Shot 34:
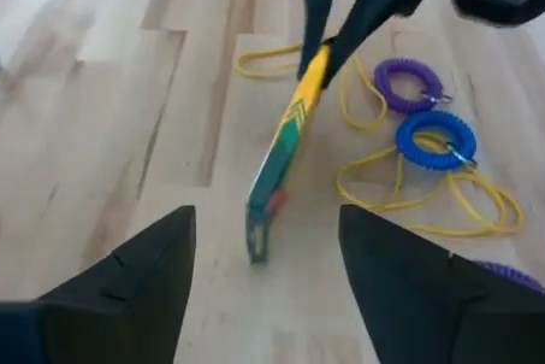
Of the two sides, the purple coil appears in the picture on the right.
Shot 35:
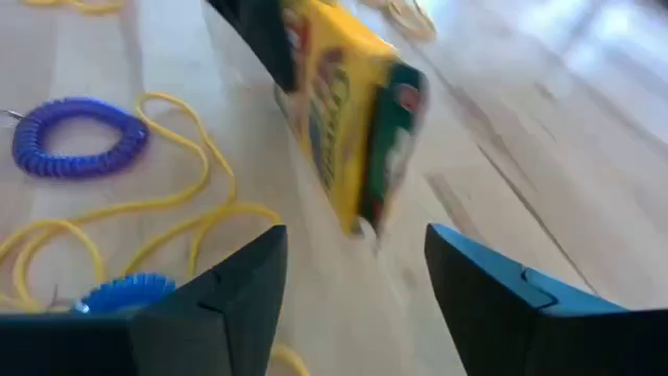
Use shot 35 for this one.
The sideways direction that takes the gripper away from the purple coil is right.
